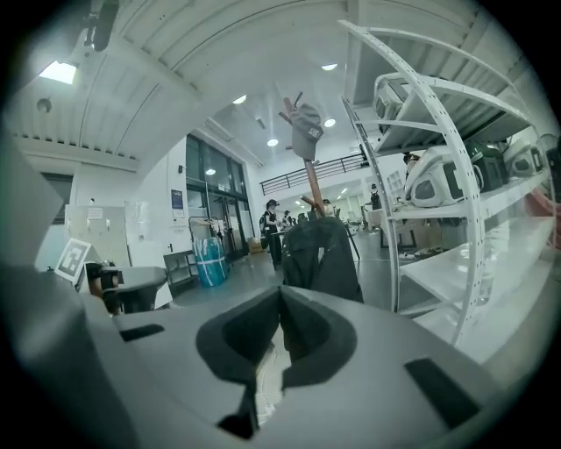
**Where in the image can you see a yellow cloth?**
Yellow cloth not found

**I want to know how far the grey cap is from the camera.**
Approximately 1.4 feet

